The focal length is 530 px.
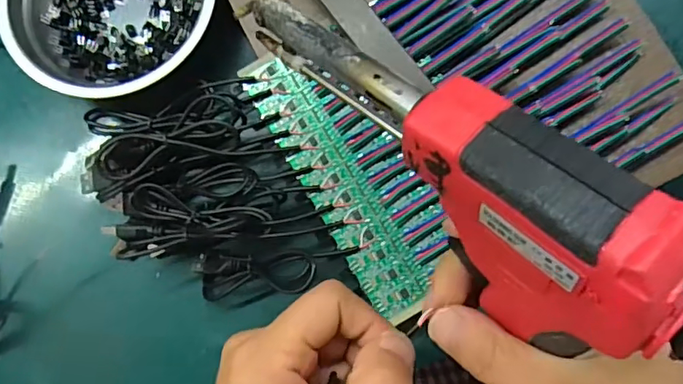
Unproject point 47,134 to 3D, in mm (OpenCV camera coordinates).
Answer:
(-190, -37, 344)

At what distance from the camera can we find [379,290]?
28.4 centimetres

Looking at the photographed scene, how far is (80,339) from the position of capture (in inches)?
12.99

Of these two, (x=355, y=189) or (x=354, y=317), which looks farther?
(x=355, y=189)

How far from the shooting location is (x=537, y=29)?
291mm

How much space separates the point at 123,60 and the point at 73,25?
4.5cm

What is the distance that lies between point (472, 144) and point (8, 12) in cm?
29.9

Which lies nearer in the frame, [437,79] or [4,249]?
[437,79]

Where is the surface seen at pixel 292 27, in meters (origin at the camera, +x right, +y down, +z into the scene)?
(-0.018, -0.061, 0.197)

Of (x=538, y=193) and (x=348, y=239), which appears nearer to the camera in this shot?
(x=538, y=193)

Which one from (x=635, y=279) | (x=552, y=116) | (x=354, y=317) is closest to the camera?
(x=635, y=279)

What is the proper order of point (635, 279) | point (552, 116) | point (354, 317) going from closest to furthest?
point (635, 279)
point (354, 317)
point (552, 116)

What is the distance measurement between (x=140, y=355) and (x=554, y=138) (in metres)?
0.28

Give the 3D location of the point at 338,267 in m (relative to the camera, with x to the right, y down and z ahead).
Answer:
(-0.001, 0.041, 0.288)

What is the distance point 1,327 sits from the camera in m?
0.33

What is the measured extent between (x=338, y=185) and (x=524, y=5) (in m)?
0.14

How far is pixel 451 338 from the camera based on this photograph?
0.667 ft

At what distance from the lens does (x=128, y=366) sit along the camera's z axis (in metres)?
0.33

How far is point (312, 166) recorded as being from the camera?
29.5 centimetres

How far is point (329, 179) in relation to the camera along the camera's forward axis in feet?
0.96

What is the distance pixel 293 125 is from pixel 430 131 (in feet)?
0.50

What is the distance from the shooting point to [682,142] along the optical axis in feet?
0.93

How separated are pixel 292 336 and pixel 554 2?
23.1cm
